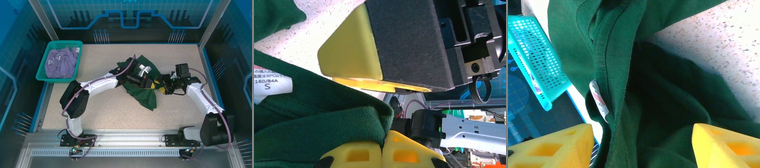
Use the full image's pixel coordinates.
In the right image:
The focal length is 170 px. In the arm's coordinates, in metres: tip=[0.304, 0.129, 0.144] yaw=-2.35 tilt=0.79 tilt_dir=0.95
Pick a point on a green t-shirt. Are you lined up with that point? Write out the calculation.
Green t-shirt: pixel (674, 92)
Going straight down, the gripper lands at: (735, 49)
Gap right in the picture ≈ -0.044 m
Gap up in the picture ≈ -0.062 m
Picture right, in the arm's axes = (cos(yaw), sin(yaw)) = (cos(-2.35), sin(-2.35)) = (-0.703, -0.711)
Picture up, in the arm's axes = (-sin(yaw), cos(yaw)) = (0.711, -0.703)
Move = gap right · picture right + gap up · picture up = -0.044 · (-0.703, -0.711) + (-0.062) · (0.711, -0.703) = (-0.013, 0.075) m
Target = tip + move = (0.304, 0.129) + (-0.013, 0.075) = (0.291, 0.204) m
Length of the move = √((-0.013)² + 0.075²) = 0.076 m
Lined up (within 0.02 m)? 0.076 ≥ 0.02, so no
